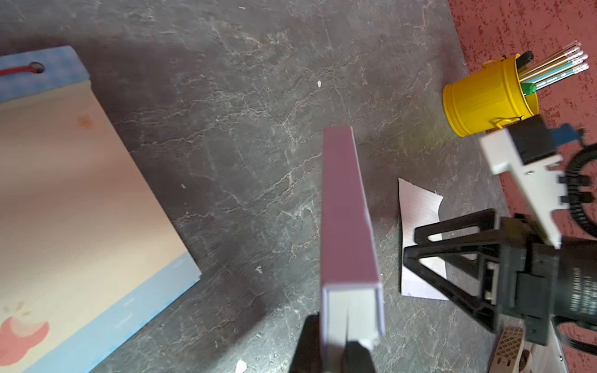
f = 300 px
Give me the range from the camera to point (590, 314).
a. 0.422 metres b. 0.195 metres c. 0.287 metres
b
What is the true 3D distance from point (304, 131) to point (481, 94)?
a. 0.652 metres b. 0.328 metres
b
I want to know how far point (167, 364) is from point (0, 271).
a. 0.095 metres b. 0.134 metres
a
